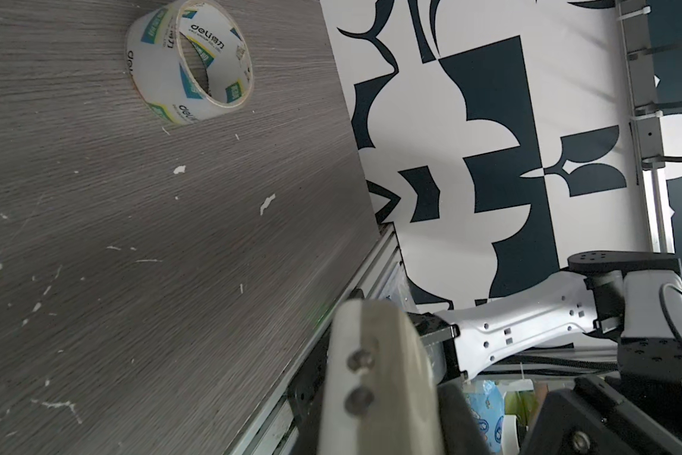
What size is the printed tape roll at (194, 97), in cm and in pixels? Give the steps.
True size ≈ 9.7 cm
Edges: (135, 85), (244, 39)
Size in the image = √((244 - 135)² + (85 - 39)²) = 118 px
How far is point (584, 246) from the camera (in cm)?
68.9
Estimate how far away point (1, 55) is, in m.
0.22
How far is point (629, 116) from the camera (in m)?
0.61
